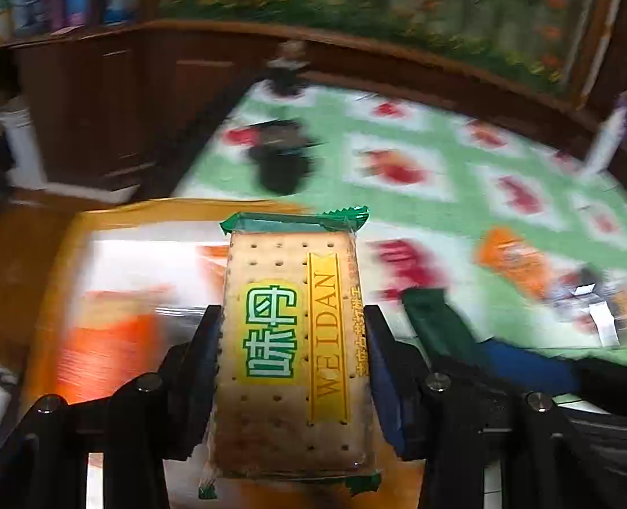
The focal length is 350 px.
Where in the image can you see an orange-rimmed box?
(67, 272)

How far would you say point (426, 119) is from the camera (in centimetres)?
59.1

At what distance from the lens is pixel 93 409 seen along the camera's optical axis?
0.071 meters

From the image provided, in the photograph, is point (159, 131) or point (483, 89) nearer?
point (483, 89)

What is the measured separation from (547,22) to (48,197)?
1.860 meters

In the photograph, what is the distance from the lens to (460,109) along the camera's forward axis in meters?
1.224

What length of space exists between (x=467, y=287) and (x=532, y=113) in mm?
1320

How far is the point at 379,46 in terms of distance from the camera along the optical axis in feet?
3.558

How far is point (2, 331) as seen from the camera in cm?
42.5

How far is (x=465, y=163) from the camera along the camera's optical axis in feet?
1.629

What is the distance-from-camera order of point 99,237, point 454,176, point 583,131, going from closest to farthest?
point 99,237 → point 454,176 → point 583,131

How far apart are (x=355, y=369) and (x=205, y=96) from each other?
4.545 feet

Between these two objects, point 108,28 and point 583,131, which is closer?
point 108,28

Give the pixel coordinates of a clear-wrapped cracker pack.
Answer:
(294, 352)

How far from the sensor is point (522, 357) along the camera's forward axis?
0.152 metres

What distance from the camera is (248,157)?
40.9 cm

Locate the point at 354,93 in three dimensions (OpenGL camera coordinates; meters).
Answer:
(0.082, 0.307, -0.624)

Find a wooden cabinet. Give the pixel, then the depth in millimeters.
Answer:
[78, 88], 1044 millimeters

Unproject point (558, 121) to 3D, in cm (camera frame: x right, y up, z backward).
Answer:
(108.9, 54.5, -119.3)

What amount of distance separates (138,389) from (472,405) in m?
0.081
